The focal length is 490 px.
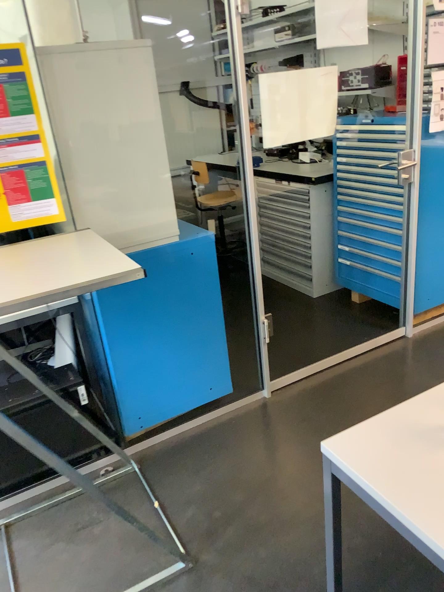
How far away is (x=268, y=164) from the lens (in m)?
3.71

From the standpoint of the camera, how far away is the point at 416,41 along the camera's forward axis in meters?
2.40

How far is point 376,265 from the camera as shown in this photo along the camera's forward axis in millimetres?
3191

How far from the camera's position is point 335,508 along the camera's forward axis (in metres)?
1.26

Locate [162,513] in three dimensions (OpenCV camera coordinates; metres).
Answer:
(-0.23, 0.87, 1.91)

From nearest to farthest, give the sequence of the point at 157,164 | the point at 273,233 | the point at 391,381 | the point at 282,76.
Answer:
the point at 157,164, the point at 282,76, the point at 391,381, the point at 273,233

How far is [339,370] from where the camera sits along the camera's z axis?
2738 millimetres

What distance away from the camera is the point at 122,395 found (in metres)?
2.22

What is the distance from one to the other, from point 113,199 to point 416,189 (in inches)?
65.2

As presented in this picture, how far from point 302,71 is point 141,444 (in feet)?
6.01

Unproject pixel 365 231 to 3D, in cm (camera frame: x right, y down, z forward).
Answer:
(95, -38, 322)

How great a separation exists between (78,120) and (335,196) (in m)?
2.13

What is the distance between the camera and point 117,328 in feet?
6.99

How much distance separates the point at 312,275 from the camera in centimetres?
369

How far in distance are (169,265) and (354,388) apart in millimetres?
1177

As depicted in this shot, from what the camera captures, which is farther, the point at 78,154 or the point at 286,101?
the point at 286,101

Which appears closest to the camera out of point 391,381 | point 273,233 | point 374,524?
point 374,524

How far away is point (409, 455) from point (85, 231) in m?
1.26

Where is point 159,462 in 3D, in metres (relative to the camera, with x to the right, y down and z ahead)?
(-0.27, 0.77, 2.18)

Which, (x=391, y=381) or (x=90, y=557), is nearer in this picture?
(x=90, y=557)

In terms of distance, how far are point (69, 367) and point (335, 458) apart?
1.77 metres

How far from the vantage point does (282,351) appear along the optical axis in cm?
296

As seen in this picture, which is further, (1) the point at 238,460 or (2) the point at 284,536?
(1) the point at 238,460
